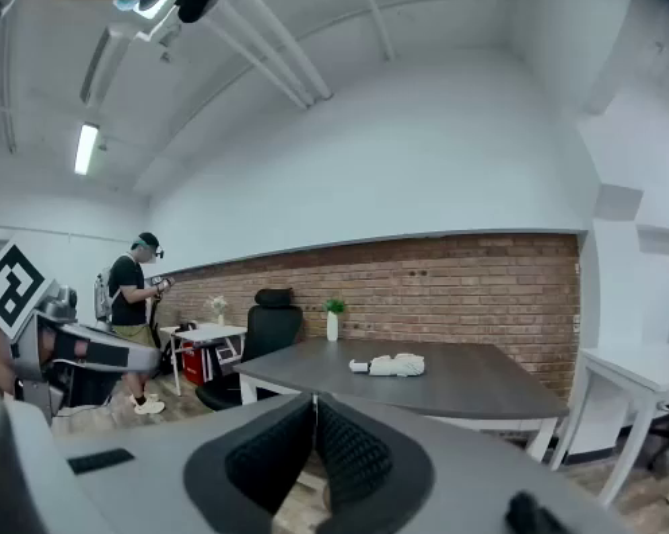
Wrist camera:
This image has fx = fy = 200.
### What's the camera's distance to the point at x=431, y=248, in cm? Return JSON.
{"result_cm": 129.1}

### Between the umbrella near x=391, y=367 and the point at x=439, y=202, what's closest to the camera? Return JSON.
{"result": "umbrella near x=391, y=367"}

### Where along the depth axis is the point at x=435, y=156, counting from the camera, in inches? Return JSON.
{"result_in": 48.1}

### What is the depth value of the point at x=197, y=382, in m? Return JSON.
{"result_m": 1.814}

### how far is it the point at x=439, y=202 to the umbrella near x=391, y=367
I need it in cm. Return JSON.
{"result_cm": 100.4}

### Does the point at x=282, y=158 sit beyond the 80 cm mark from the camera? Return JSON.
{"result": true}

